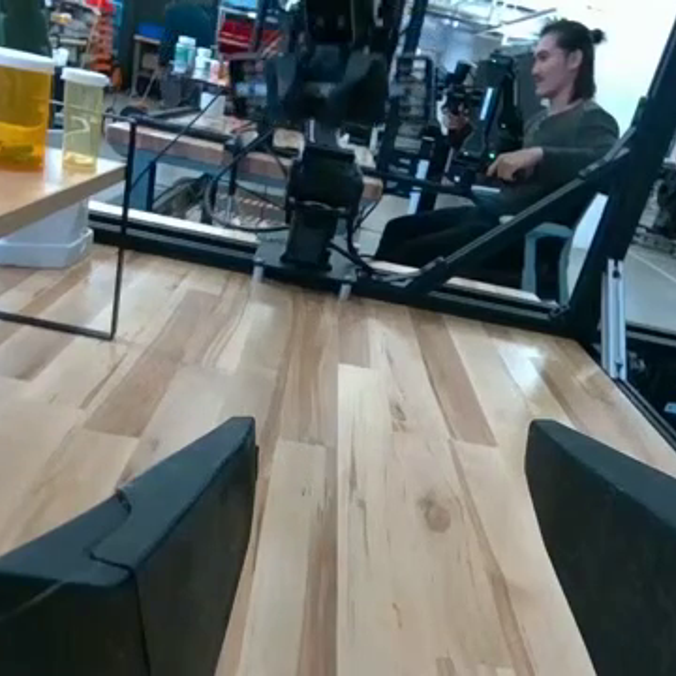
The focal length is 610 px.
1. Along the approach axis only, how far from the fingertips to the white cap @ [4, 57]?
277 millimeters
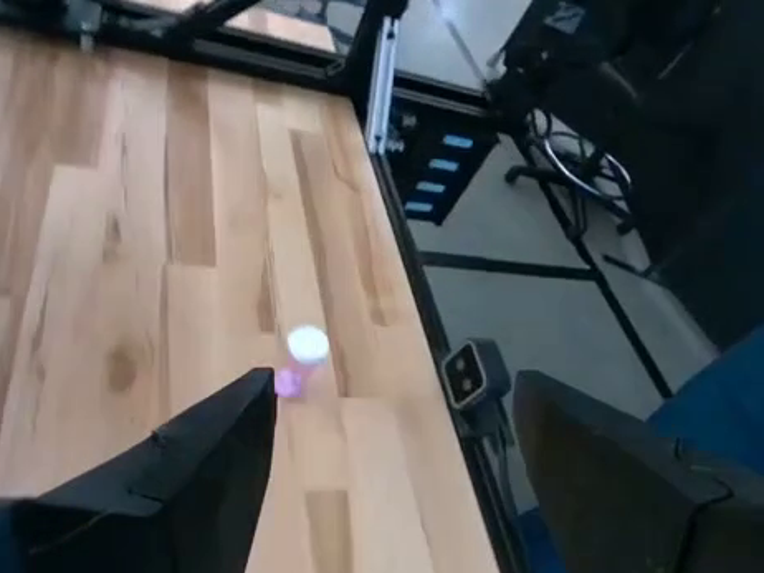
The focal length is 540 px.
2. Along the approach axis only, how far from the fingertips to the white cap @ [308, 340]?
236 millimeters
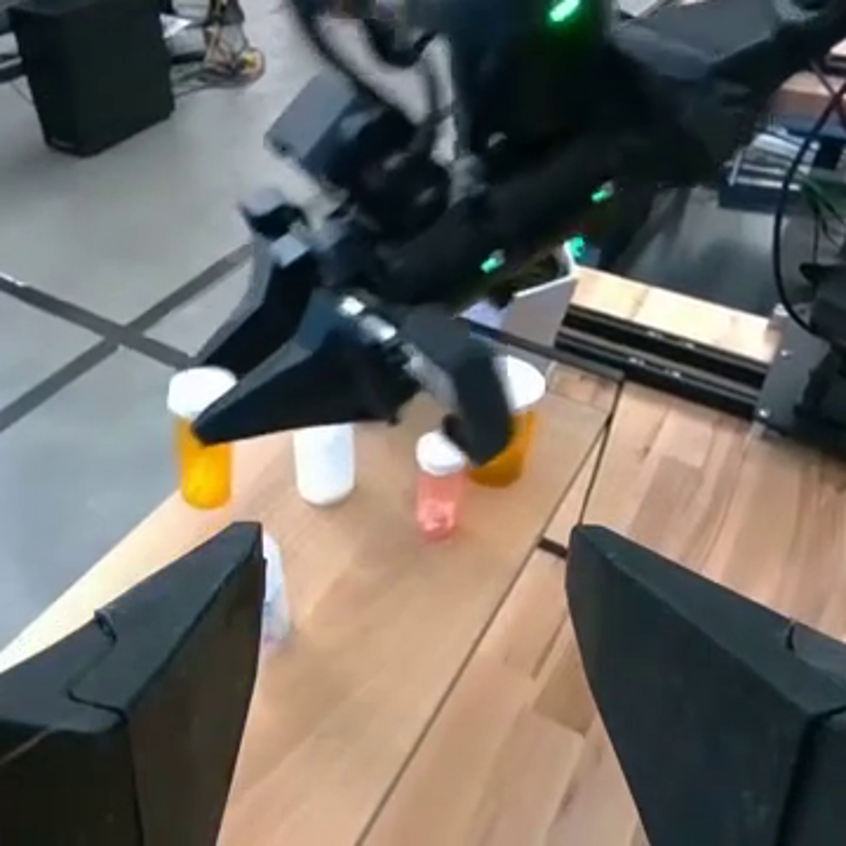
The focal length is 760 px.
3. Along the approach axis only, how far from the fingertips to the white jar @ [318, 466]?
299 millimeters
